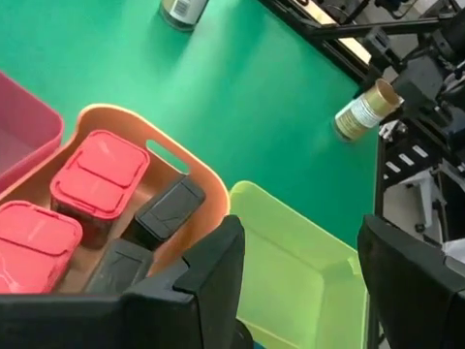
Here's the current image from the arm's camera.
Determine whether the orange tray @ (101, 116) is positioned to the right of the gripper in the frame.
No.
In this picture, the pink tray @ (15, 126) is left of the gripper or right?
left
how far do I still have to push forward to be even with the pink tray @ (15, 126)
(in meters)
0.167
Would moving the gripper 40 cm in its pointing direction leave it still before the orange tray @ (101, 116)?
No.
